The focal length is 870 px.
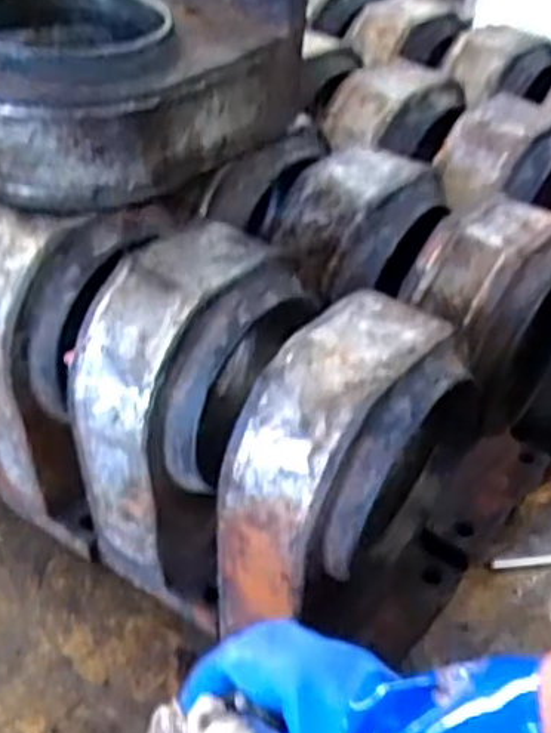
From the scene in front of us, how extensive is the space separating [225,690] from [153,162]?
0.46 meters

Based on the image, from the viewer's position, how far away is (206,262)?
2.280 feet

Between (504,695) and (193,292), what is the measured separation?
37.1 centimetres

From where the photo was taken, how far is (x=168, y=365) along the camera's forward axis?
0.64 metres

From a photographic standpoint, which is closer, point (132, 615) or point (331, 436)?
point (331, 436)

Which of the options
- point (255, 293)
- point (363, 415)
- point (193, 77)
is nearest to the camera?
point (363, 415)

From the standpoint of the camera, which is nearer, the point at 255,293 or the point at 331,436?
the point at 331,436

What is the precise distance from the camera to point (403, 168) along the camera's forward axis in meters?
0.92

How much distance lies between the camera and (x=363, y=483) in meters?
0.59

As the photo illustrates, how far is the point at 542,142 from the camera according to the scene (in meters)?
1.04

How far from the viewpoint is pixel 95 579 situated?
823 millimetres

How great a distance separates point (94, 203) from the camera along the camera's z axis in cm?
74.5

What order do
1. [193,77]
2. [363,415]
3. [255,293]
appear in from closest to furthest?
[363,415]
[255,293]
[193,77]

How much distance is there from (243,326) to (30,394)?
208 mm

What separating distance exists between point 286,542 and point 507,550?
1.309 ft

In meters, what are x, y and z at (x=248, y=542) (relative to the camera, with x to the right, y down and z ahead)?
(-0.020, 0.130, 0.624)

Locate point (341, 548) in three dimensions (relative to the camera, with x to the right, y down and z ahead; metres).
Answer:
(0.047, 0.130, 0.604)

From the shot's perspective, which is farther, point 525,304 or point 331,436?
point 525,304

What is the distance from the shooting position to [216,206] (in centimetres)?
89.5

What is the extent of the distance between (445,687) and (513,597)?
0.44 m

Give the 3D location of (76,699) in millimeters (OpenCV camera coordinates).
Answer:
(-171, 285, 706)

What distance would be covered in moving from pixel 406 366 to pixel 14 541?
18.41 inches

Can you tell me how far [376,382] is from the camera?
58.5cm
